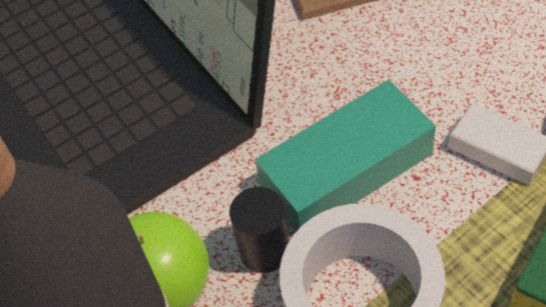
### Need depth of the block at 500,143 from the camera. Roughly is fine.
about 63 cm

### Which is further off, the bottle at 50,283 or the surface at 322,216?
the surface at 322,216

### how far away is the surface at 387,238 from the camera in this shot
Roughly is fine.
about 57 cm

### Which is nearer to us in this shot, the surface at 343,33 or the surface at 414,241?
the surface at 414,241

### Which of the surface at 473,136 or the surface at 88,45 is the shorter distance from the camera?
the surface at 473,136

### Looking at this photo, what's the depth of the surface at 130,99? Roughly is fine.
about 69 cm

